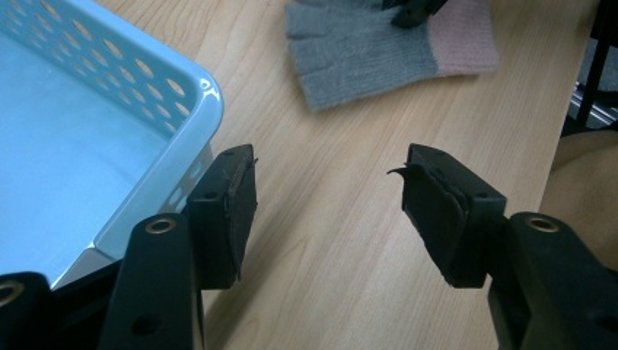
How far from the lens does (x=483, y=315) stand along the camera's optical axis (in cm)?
18.1

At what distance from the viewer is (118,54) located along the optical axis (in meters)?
0.124

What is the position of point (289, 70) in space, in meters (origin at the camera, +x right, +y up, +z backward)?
(-0.012, 0.070, -0.214)

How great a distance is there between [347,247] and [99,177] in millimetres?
143

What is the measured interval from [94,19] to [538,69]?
0.297 metres

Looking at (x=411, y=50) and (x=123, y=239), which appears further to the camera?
(x=411, y=50)

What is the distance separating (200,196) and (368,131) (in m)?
0.150

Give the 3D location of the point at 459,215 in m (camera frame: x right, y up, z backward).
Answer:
(0.038, -0.010, -0.078)

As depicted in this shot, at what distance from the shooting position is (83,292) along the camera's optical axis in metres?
0.065

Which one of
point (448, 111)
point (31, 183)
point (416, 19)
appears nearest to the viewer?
point (31, 183)

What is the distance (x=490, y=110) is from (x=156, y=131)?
22.8 centimetres

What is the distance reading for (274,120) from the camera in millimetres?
200

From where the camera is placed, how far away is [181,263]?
0.061 m

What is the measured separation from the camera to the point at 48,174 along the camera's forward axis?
0.555 feet

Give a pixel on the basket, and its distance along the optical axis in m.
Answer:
[181,94], 0.123 m

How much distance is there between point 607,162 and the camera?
0.237 metres

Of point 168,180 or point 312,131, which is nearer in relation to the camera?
point 168,180

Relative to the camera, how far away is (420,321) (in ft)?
0.572
